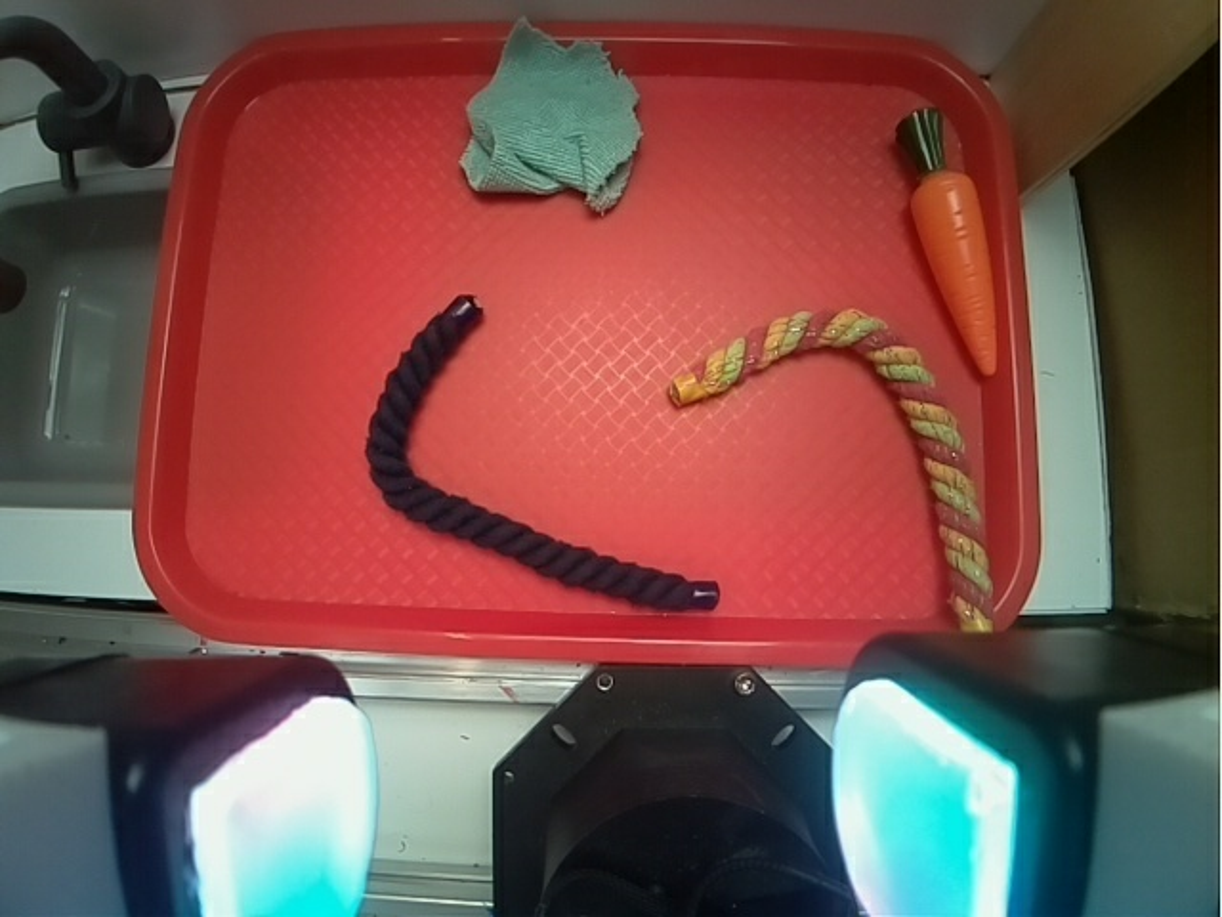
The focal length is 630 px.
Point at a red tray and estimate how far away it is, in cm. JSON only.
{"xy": [209, 287], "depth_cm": 31.3}
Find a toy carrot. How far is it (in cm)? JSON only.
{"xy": [951, 230], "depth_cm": 27.8}
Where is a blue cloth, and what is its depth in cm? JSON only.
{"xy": [552, 132], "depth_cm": 30.1}
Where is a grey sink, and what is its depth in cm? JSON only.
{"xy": [67, 381], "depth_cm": 31.9}
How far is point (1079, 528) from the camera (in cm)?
29.0
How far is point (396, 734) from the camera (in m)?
0.292
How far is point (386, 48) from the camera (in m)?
0.311
